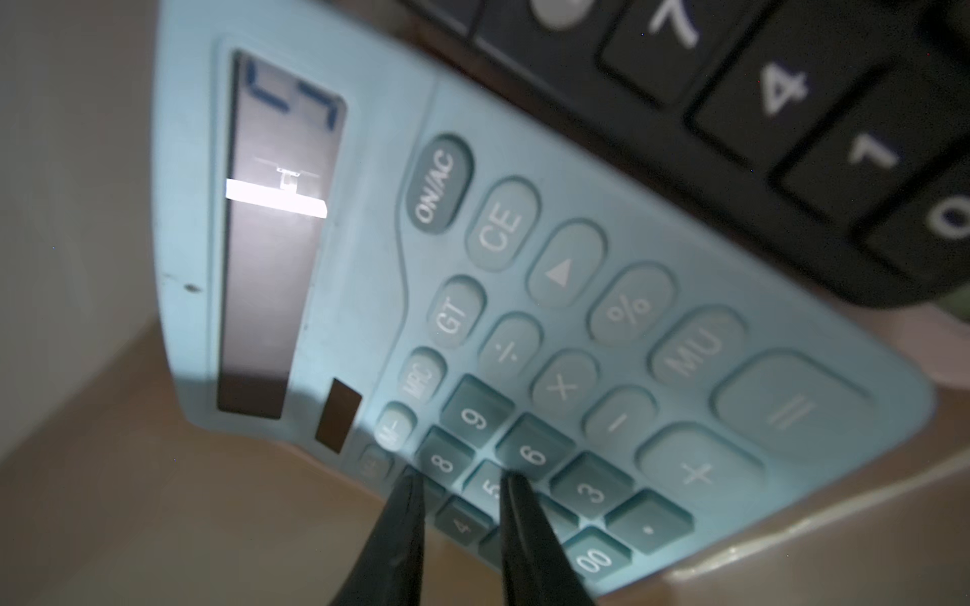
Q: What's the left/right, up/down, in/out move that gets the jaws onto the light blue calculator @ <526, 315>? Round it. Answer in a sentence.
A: Along the gripper's own axes, the light blue calculator @ <526, 315> is offset from the fingertips by 1 centimetre right, 5 centimetres up and 0 centimetres back.
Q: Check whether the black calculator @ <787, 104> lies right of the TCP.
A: Yes
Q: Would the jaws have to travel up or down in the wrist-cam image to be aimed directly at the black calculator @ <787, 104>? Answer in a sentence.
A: Pointing the TCP at the black calculator @ <787, 104> means moving it in the image up.
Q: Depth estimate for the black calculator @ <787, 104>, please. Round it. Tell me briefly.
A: The depth at the black calculator @ <787, 104> is 5 centimetres.
